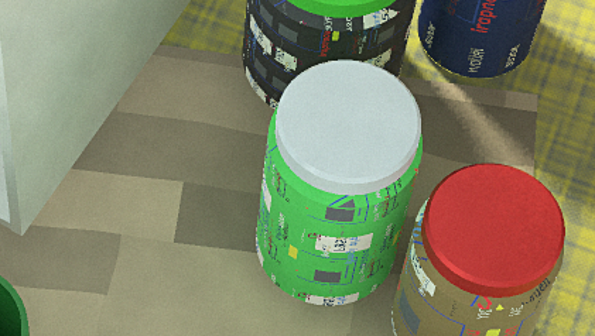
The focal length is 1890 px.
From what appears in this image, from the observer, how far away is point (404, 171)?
89.6 cm

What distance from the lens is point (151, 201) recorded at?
1015mm

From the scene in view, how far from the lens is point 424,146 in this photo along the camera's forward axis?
1.045 metres

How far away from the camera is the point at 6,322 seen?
90.2 cm

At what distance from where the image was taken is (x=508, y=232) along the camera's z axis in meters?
0.892

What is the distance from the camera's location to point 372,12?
959 millimetres
